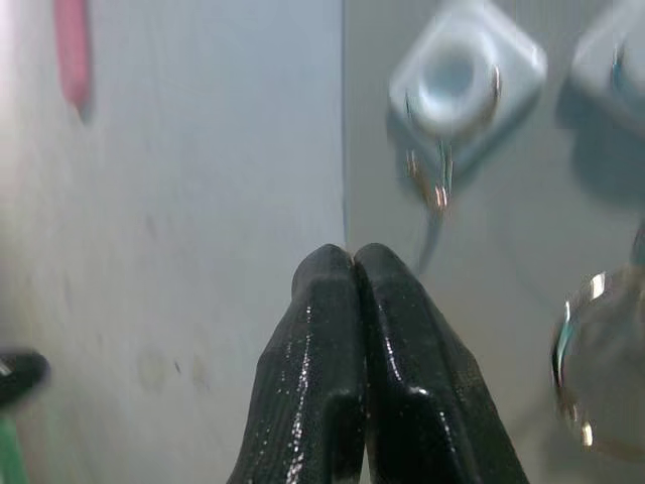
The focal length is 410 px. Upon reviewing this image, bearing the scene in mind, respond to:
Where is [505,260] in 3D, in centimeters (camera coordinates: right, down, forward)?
(5.2, 0.6, 11.5)

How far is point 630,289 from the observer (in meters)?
0.09

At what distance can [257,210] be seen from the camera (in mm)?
217

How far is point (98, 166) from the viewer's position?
0.45 meters

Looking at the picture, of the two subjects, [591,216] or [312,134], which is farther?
[312,134]

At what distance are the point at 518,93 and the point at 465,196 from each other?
0.03 metres

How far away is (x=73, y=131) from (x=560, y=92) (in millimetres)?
541

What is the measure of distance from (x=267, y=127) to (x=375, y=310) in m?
0.16

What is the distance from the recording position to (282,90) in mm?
193

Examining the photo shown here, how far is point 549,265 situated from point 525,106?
4.2cm

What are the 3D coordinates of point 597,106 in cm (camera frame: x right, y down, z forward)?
(6.5, -3.1, 9.6)

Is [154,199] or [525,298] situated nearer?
[525,298]

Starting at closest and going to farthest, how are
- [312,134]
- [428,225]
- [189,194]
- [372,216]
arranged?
[428,225], [372,216], [312,134], [189,194]

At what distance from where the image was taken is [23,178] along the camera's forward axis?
806 mm

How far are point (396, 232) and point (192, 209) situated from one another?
0.18 m

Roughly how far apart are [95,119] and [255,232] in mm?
318

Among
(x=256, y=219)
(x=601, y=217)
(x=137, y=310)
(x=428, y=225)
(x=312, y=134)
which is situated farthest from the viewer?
(x=137, y=310)

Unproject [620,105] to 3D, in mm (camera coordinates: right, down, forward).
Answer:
(68, -30, 92)

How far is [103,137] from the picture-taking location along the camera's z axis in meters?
0.42

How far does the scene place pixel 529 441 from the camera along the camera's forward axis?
0.356 ft

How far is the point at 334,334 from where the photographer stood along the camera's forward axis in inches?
2.50

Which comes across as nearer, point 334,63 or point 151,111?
point 334,63

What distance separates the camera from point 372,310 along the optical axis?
7.0cm
